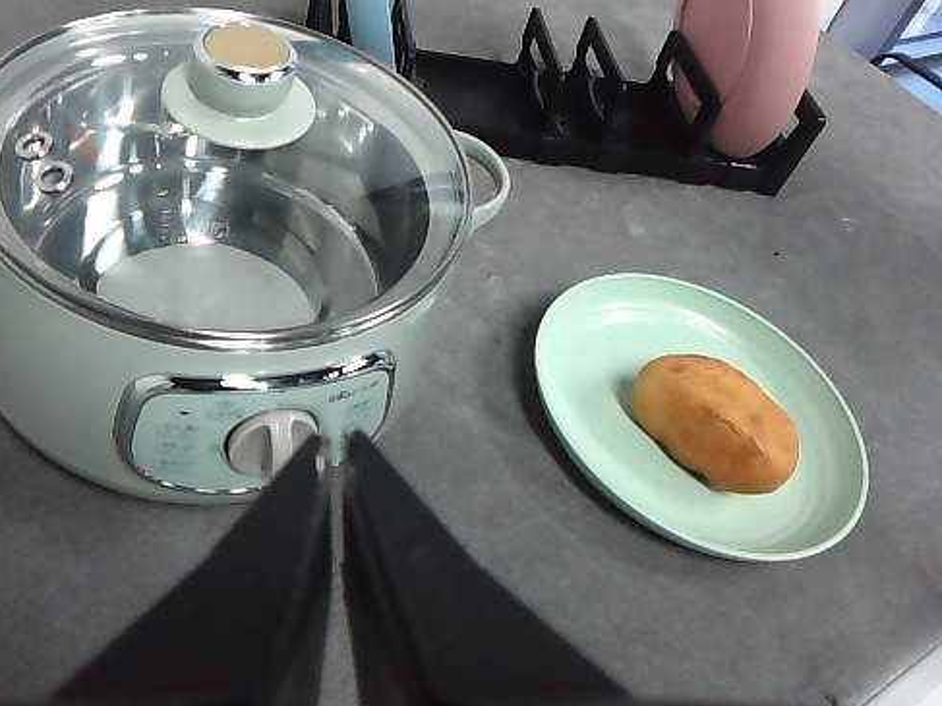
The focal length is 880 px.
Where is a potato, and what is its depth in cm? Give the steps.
Pixel: (714, 424)
Edge pixels: (679, 463), (755, 381)
Size in the image = sqrt((755 - 679)^2 + (463 - 381)^2) = 112 px
Actual size: about 6.4 cm
Depth = focal length * actual size / size in the image = 880 * 6.4 / 112 = 50.3 cm
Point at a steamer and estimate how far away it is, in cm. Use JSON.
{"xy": [93, 345], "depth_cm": 34.3}
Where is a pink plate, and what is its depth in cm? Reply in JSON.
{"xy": [753, 24], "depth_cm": 64.2}
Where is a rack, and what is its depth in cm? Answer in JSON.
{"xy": [556, 103], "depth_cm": 68.9}
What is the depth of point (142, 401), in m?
0.35
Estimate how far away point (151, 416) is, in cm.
35.1
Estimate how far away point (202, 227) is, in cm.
53.4
